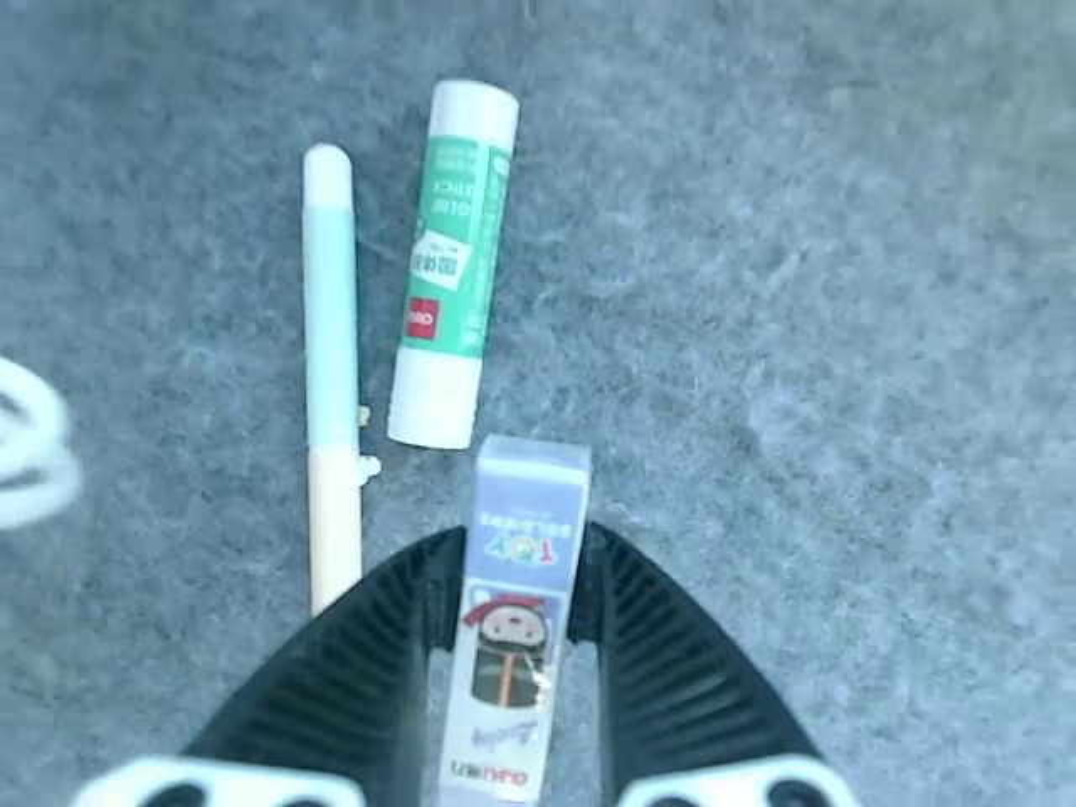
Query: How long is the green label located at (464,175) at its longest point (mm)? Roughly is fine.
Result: 47
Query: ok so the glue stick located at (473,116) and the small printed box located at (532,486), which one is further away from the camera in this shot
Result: glue stick
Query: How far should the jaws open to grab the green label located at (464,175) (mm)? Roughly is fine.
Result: 18
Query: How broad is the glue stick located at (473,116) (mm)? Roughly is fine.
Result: 19
